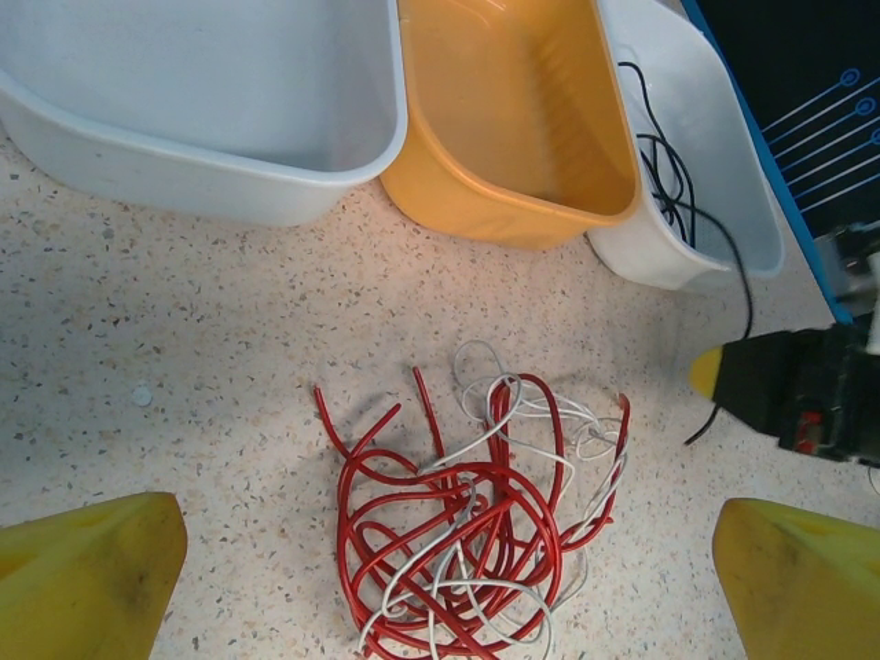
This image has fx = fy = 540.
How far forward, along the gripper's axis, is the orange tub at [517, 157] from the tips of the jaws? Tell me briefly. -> That'd be 0.32 metres.
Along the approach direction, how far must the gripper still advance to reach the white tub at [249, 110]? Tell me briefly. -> About 0.23 metres along the axis.
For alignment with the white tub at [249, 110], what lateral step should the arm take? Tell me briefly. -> Roughly 0.10 metres left.
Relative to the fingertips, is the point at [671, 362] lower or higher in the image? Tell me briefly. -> In the image, the point at [671, 362] appears higher than the fingertips.
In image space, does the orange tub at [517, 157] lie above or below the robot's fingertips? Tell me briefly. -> In the photo, the orange tub at [517, 157] is above the robot's fingertips.
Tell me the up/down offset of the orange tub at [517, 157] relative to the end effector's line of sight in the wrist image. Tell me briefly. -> Around 0.01 metres up, I think.
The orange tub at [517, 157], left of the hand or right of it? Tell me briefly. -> I'd say right.
